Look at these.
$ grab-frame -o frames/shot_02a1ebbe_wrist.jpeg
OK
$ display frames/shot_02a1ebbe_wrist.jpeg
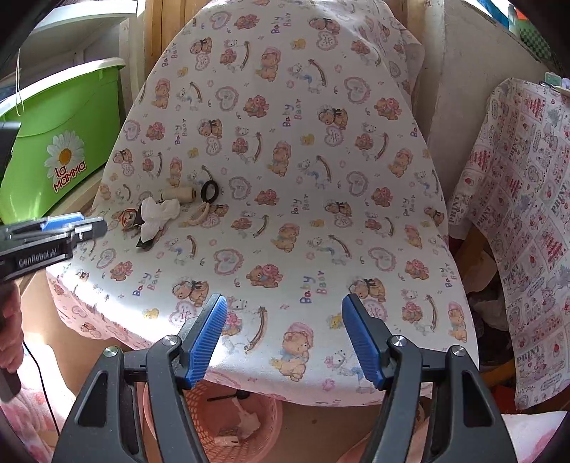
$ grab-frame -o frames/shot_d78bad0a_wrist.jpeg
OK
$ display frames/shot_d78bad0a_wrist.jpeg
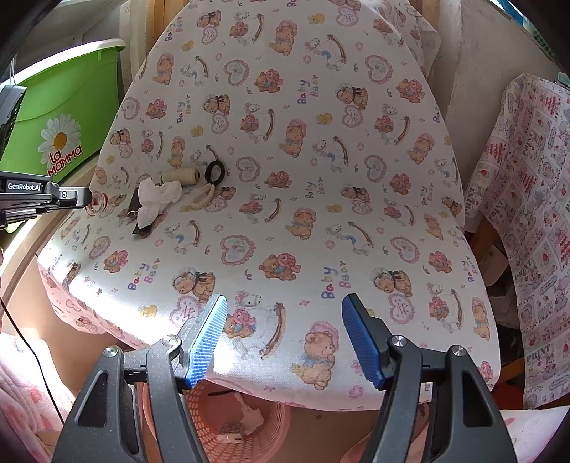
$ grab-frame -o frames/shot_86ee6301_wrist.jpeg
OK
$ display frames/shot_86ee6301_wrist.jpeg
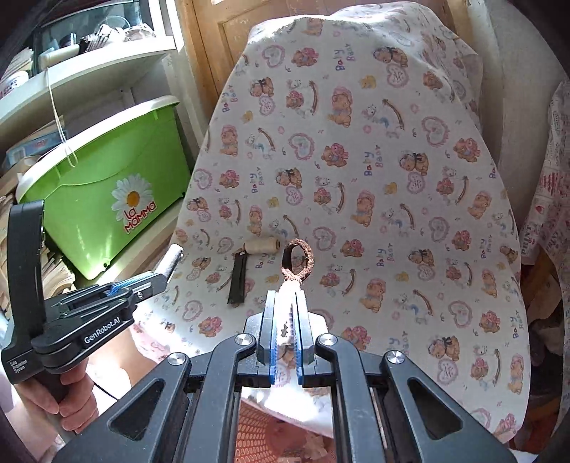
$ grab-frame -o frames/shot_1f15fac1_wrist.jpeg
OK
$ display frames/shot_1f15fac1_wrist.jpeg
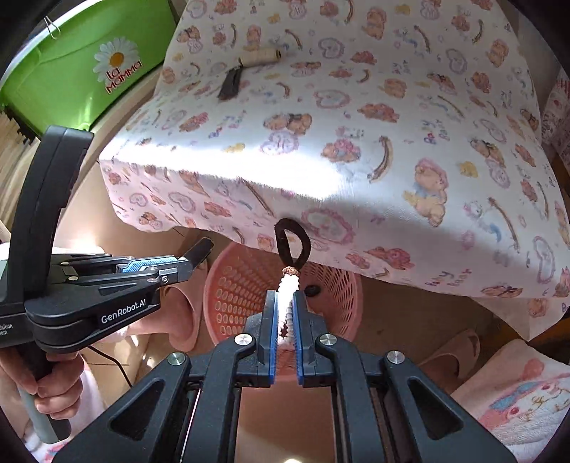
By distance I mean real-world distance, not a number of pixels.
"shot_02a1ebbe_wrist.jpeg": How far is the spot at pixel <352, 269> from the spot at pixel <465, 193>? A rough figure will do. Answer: approximately 301 mm
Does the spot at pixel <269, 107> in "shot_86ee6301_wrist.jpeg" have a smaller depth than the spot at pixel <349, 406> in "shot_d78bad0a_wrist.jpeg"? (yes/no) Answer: no
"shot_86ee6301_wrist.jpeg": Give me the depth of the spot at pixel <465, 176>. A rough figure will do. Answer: approximately 190 mm
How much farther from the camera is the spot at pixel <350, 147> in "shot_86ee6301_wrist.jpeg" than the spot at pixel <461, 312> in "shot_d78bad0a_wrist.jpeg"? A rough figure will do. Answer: 91 mm
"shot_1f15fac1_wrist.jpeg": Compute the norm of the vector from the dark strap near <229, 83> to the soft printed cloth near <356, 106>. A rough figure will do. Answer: approximately 146 mm
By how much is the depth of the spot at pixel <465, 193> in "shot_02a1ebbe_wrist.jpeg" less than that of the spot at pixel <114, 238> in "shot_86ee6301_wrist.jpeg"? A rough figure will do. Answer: 71 mm
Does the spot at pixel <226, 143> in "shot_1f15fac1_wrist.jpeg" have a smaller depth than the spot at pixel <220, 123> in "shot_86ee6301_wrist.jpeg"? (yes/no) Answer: yes
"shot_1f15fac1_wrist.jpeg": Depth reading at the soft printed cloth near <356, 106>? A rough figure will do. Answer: approximately 146 mm
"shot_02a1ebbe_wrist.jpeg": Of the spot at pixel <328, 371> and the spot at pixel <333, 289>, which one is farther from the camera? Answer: the spot at pixel <333, 289>
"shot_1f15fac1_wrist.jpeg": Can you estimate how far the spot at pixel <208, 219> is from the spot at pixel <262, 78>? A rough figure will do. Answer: approximately 175 mm
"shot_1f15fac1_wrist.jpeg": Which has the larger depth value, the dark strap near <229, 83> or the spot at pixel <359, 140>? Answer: the dark strap near <229, 83>
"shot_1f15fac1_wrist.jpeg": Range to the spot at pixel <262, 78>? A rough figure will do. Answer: approximately 196 mm
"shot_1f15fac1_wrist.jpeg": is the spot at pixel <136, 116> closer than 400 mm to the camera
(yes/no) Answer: yes
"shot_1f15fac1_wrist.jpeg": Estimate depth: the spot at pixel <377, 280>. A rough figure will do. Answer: approximately 487 mm
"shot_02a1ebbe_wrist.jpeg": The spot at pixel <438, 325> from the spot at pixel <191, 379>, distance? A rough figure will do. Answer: approximately 209 mm
